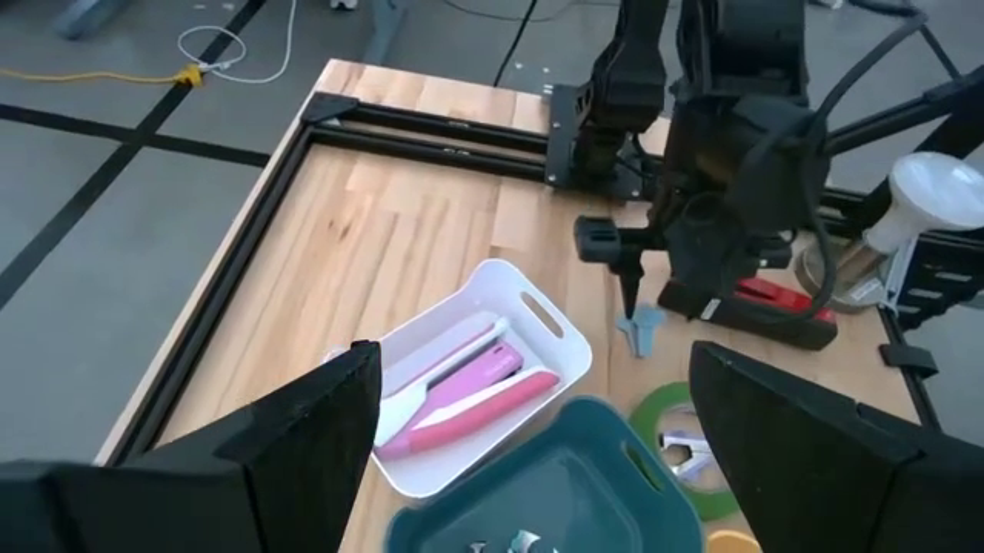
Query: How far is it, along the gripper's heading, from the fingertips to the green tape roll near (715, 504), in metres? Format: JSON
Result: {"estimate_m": 0.238}
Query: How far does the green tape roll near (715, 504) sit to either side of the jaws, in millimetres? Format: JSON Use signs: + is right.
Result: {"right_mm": 178}
